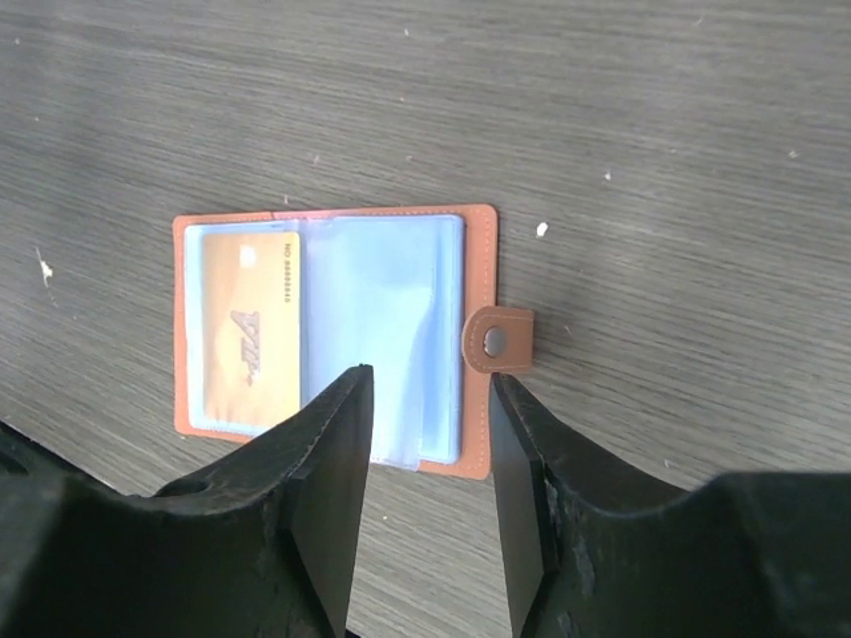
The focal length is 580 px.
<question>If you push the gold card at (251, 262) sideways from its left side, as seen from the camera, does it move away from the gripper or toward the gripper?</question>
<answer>toward the gripper</answer>
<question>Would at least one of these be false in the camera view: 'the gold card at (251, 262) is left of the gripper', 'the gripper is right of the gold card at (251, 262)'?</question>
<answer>no</answer>
